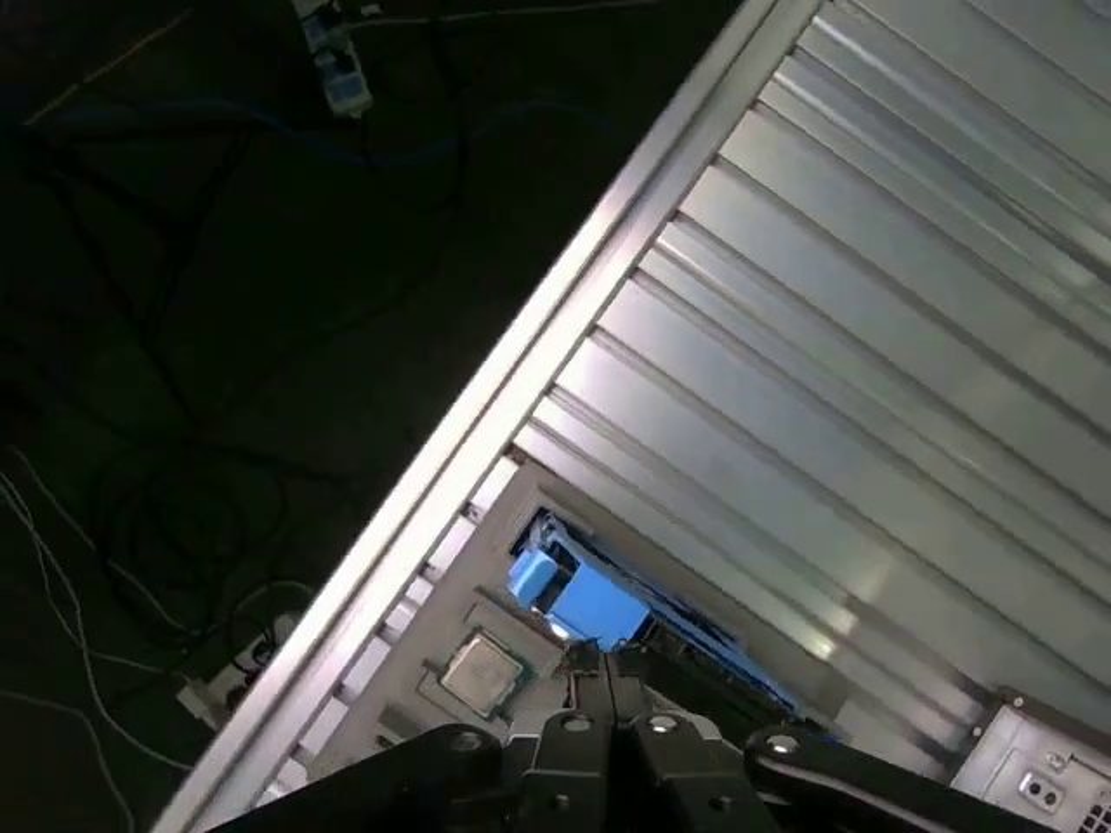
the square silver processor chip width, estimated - 3.5 centimeters.
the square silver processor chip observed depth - 34.8 centimeters.
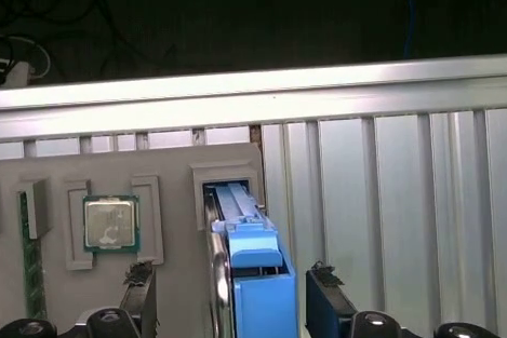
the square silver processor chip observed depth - 27.9 centimeters.
